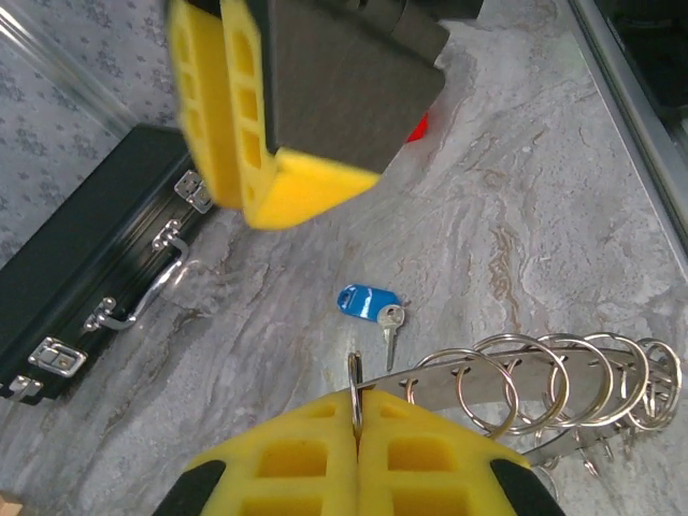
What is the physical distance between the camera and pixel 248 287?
35.6cm

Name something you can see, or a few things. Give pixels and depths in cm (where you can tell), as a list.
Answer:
- blue key [368,300]: 27.8 cm
- keyring [538,375]

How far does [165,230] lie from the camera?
1.329ft

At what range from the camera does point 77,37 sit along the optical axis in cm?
67.1

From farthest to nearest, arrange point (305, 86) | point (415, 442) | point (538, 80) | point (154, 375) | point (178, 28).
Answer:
1. point (154, 375)
2. point (538, 80)
3. point (178, 28)
4. point (305, 86)
5. point (415, 442)

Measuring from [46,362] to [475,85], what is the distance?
444 millimetres

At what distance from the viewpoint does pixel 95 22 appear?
25.51 inches

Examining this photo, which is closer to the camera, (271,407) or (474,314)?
(474,314)

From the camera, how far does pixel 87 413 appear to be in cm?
36.8

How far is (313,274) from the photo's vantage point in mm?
326

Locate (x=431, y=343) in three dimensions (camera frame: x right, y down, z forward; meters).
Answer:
(0.048, 0.049, 0.246)

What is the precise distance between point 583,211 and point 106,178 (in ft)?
1.565

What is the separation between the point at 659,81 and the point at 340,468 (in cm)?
31.2

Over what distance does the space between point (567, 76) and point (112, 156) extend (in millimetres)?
495

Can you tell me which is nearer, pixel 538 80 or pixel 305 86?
pixel 305 86

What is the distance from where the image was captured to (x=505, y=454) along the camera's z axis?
6.5 centimetres

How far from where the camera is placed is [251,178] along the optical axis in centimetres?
11.5

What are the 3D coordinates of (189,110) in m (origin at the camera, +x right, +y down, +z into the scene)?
(-0.053, -0.050, 0.140)
